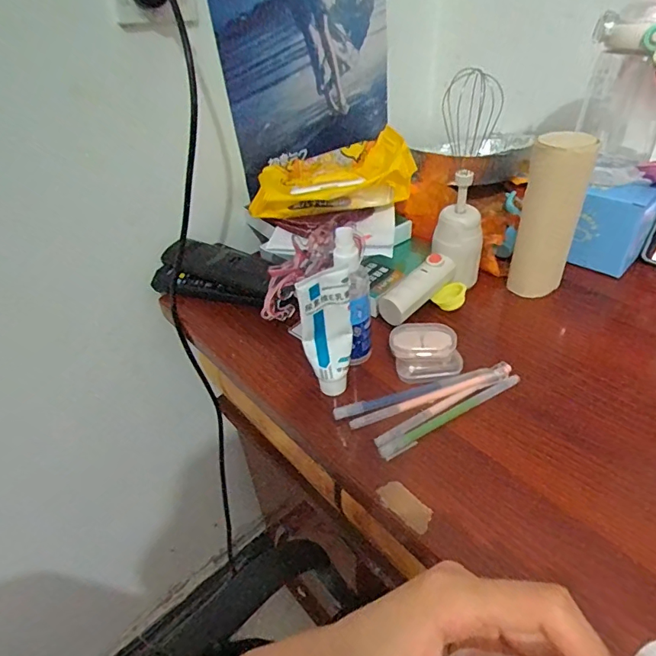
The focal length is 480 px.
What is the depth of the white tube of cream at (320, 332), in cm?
40.8
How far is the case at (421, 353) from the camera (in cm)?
44.8
